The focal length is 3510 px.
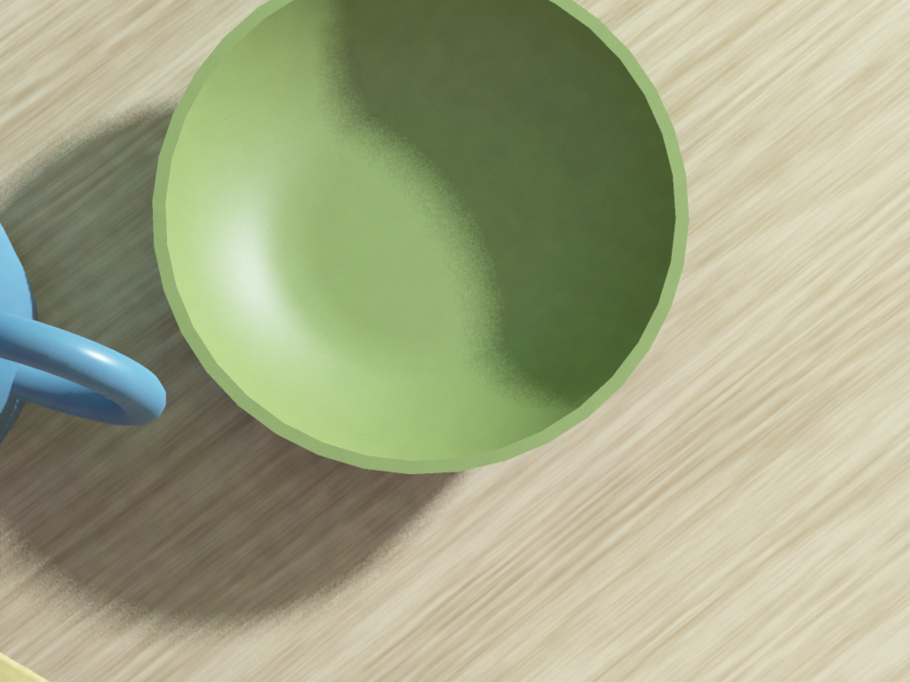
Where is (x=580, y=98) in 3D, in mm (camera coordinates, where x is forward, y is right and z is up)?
(814, 29, 56)

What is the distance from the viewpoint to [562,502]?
0.808 m

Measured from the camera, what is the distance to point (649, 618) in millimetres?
802

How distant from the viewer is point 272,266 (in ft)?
2.671

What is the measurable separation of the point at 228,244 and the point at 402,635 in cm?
9.8

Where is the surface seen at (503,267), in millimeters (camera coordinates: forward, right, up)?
(816, 11, 17)

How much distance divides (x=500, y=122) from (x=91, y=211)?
9.8 centimetres

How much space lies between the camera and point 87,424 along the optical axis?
0.812 m

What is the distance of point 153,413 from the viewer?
76.5 centimetres

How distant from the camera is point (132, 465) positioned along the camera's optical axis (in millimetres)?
810

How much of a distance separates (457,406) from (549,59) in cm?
8.4

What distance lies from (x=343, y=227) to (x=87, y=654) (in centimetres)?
11.5

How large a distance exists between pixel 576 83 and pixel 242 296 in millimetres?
92

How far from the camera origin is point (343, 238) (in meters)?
0.817

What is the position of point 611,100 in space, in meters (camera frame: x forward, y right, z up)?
(0.808, 0.036, 0.055)

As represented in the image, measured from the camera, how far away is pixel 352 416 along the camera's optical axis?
0.799 m

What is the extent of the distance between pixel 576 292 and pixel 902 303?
76 mm

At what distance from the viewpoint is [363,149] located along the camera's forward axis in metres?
0.822
